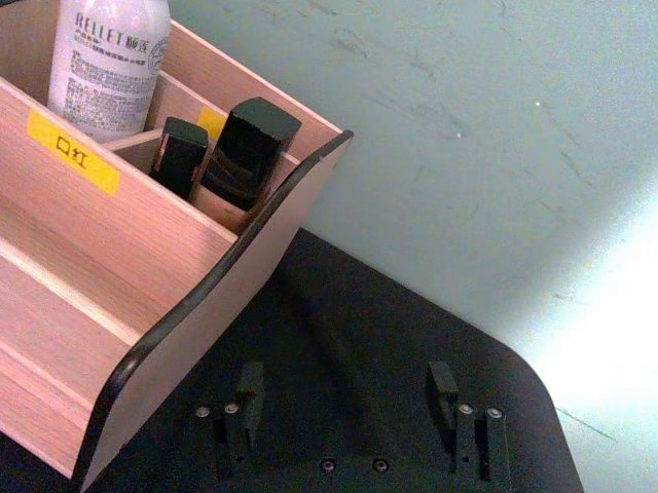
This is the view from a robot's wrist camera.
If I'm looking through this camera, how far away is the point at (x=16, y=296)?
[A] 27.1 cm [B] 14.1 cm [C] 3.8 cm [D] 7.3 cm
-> [B]
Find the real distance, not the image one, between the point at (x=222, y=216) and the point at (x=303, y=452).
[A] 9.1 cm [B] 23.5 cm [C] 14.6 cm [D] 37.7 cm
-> [C]
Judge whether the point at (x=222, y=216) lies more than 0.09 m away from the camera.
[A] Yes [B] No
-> [A]
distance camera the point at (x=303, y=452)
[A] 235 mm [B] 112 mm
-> [A]
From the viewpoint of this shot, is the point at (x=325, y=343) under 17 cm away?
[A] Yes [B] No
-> [B]
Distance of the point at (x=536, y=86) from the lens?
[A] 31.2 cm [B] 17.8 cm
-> [A]
